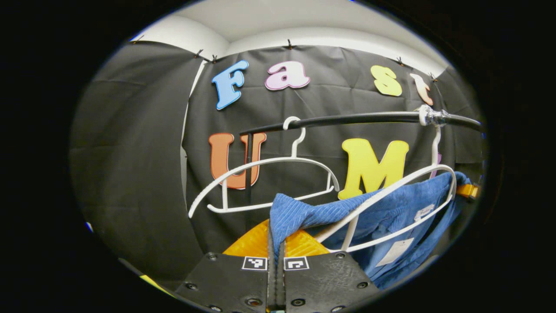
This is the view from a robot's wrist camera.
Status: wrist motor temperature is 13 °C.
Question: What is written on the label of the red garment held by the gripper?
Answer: The garment at the gripper is blue rather than red, and no writing on its label is legible.

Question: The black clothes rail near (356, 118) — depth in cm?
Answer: About 17.0 centimeters

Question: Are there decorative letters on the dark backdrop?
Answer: Yes, several colourful letters are displayed on the dark backdrop.

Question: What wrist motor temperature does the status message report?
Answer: The status message reports a wrist motor temperature of 13 °C.

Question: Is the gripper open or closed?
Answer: It appears closed on the fabric.

